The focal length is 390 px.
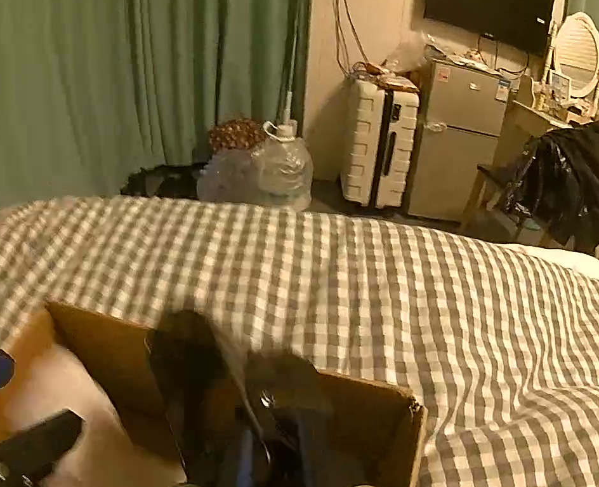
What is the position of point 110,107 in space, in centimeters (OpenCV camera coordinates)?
(-87.9, -69.0, 164.9)

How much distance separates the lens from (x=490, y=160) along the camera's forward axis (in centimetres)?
172.2

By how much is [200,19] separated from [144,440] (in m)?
2.117

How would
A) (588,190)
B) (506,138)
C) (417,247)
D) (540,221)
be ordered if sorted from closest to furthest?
(417,247) < (588,190) < (540,221) < (506,138)

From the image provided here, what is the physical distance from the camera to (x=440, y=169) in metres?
1.748

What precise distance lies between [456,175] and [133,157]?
5.458 feet

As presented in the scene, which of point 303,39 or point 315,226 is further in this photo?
point 303,39

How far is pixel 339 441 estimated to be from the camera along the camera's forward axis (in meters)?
0.182

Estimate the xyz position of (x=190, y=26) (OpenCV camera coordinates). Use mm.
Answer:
(-546, -1193, 1817)

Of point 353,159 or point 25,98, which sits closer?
point 25,98

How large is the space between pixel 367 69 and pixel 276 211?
1.600 metres

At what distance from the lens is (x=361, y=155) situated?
1.718 metres

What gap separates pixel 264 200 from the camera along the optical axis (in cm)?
160.5

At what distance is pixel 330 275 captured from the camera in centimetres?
35.5

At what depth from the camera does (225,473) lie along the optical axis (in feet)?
0.257

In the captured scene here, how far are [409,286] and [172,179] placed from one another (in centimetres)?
189.0

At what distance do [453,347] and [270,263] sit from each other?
0.590 feet

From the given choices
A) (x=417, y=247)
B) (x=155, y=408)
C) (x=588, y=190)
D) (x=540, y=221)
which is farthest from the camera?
(x=540, y=221)

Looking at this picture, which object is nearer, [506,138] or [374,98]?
[374,98]

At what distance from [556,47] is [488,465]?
2337mm

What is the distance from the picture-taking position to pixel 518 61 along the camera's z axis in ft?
5.802

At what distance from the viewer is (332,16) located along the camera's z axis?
175.8 centimetres

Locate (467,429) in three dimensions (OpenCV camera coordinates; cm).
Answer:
(12.3, 12.6, 23.8)
